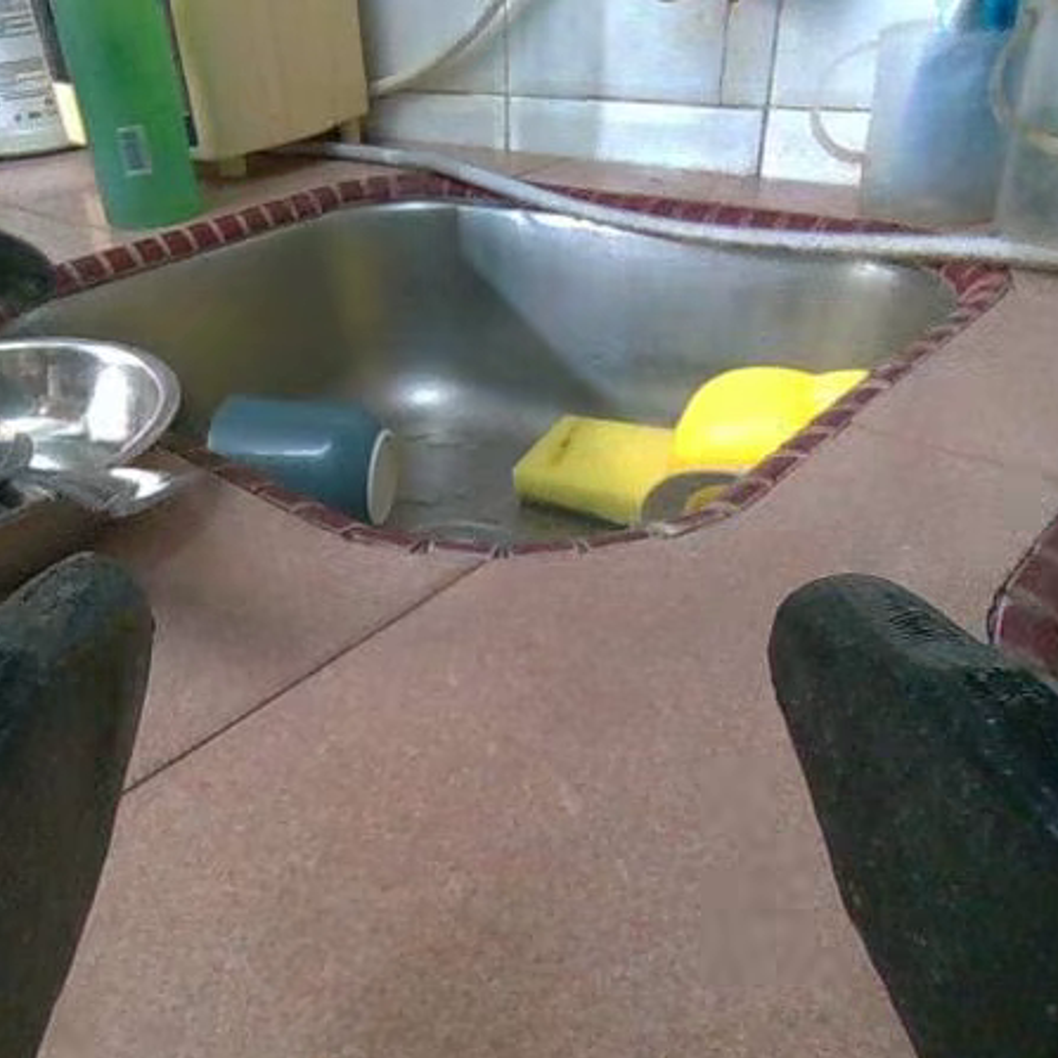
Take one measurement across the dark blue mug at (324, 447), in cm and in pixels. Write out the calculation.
True span ~ 10.1 cm
Opposite edges: (224, 405), (396, 478)
Apparent span = sqrt((396 - 224)**2 + (478 - 405)**2) = 187 px
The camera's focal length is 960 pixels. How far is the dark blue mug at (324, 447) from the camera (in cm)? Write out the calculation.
Depth = focal length * true span / apparent span = 960 * 10.1 / 187 = 51.9 cm
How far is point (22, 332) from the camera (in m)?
0.483
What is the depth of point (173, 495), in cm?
28.0
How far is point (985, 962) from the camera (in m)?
0.067
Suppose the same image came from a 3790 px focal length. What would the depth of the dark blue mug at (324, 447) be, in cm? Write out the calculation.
Depth = focal length * true span / apparent span = 3790 * 10.1 / 187 = 204.7 cm
